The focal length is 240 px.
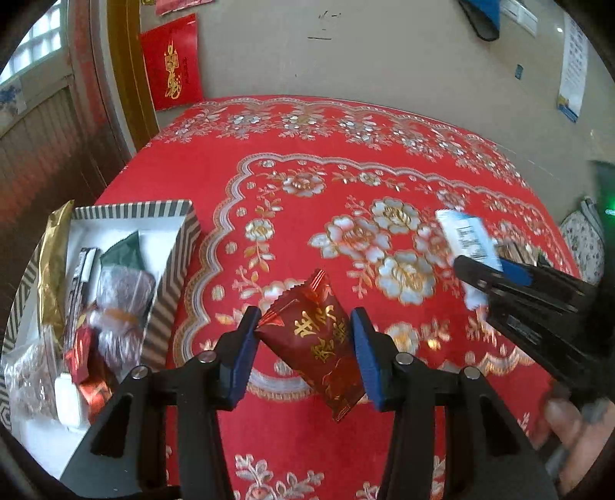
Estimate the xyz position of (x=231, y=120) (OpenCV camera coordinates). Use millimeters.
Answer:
(-135, -247, 372)

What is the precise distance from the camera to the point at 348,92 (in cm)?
46.5

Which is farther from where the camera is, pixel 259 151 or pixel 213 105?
pixel 213 105

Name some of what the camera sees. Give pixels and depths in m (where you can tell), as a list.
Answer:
- red hanging (173, 62)
- beige wall (346, 50)
- gold packet (54, 269)
- striped box (175, 246): 0.155 m

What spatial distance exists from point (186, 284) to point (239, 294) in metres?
0.05

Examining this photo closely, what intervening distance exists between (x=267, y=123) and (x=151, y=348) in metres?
0.38

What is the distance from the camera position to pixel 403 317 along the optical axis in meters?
0.17

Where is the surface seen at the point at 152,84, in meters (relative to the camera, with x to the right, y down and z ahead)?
(-0.412, -0.459, 0.416)

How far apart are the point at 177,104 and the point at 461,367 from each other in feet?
2.47

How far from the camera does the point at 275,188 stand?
0.824 feet

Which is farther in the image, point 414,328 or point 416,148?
point 416,148

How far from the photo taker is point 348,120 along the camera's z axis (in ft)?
1.28

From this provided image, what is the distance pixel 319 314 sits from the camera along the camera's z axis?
10.9 cm

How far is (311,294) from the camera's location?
11.8 centimetres

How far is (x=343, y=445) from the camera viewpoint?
11.3cm

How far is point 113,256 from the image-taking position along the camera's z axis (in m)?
0.17

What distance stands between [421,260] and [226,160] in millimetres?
264

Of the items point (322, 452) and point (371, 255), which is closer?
point (322, 452)
